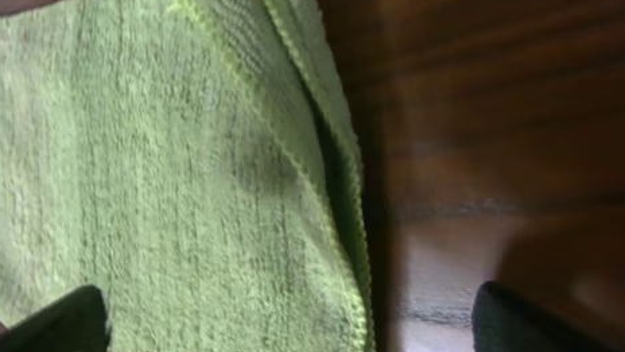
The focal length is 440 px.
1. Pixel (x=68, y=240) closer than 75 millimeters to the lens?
Nope.
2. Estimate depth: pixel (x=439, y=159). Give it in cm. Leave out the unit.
10.5
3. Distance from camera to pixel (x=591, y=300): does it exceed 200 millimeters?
Nope.
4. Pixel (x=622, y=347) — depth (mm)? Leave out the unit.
91
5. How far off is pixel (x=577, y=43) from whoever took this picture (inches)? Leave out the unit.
3.5
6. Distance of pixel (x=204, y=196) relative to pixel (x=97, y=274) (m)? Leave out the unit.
0.071
